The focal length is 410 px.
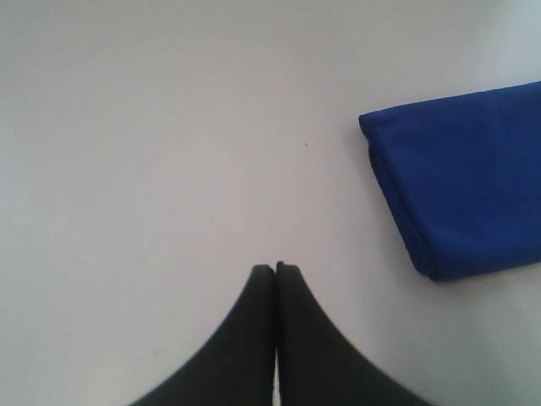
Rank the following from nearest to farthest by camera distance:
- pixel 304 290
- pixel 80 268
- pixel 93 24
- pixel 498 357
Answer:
pixel 304 290, pixel 498 357, pixel 80 268, pixel 93 24

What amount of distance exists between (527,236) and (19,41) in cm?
58.6

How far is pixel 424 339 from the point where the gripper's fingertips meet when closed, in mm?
228

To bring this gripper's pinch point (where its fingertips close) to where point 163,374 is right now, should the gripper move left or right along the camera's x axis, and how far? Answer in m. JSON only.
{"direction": "left", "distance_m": 0.075}

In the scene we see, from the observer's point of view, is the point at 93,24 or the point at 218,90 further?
the point at 93,24

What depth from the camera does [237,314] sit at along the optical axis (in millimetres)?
89

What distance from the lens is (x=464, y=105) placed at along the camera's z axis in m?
0.414

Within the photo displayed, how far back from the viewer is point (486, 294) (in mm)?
320

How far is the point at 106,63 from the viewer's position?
19.40 inches

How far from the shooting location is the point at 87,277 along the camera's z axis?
1.103 ft

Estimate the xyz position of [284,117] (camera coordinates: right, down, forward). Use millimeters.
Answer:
(16, -70, 434)

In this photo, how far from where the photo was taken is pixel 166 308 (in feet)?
1.050

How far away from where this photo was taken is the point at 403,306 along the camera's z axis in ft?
1.040

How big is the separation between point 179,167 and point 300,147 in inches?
4.69

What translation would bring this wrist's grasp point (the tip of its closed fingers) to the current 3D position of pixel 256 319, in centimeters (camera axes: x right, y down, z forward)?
(-0.4, -0.4, -3.4)

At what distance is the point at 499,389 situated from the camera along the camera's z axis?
28.3cm

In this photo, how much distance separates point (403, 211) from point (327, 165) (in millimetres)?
83

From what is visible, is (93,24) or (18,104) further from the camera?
(93,24)

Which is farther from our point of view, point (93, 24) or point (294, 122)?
point (93, 24)

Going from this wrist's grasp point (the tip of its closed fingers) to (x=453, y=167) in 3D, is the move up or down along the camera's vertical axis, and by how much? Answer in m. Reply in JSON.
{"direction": "up", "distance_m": 0.046}

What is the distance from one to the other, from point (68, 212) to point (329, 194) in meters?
0.233

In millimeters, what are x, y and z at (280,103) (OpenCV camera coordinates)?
(12, -86, 446)

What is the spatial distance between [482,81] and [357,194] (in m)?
0.209

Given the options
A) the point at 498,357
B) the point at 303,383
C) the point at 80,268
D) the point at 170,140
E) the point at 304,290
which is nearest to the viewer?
the point at 303,383

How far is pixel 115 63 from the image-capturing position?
491 millimetres

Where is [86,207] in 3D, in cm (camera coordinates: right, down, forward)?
(-16.3, 2.1, 37.5)

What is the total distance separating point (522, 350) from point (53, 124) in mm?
463
